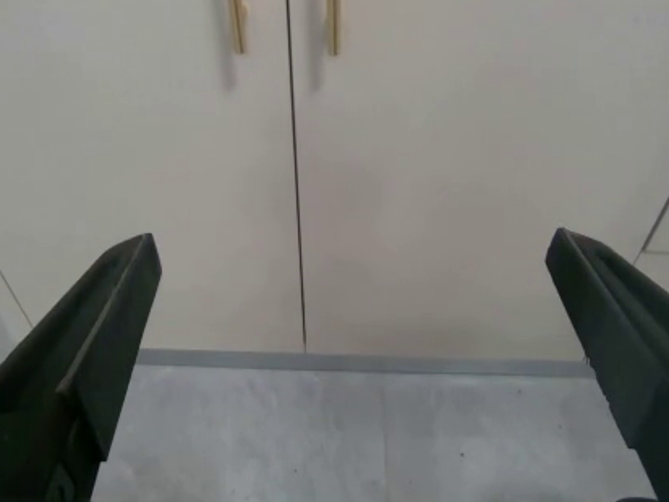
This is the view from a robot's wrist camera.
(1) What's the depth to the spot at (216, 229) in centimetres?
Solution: Roughly 60.8 cm
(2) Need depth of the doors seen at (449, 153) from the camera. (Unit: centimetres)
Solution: Roughly 54.2 cm
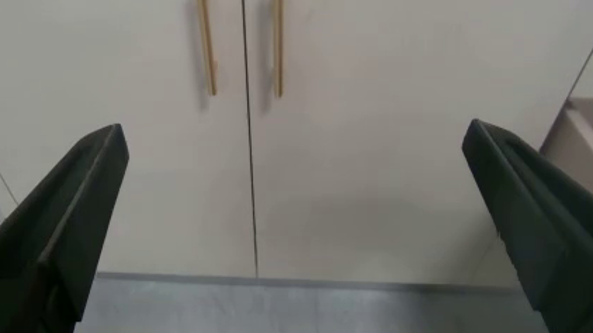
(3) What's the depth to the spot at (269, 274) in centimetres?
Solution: Roughly 86.6 cm
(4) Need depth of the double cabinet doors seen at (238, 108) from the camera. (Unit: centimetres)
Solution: Roughly 58.8 cm
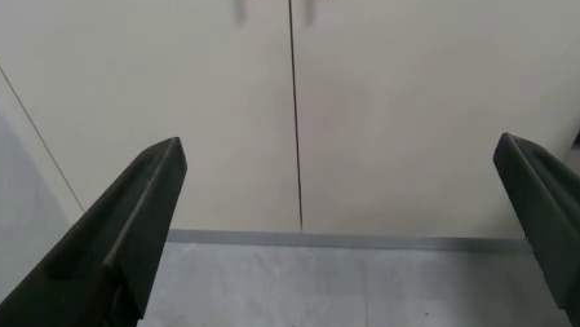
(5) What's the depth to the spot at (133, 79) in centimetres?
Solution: Roughly 56.6 cm
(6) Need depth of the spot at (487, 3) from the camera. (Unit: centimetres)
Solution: Roughly 46.1 cm
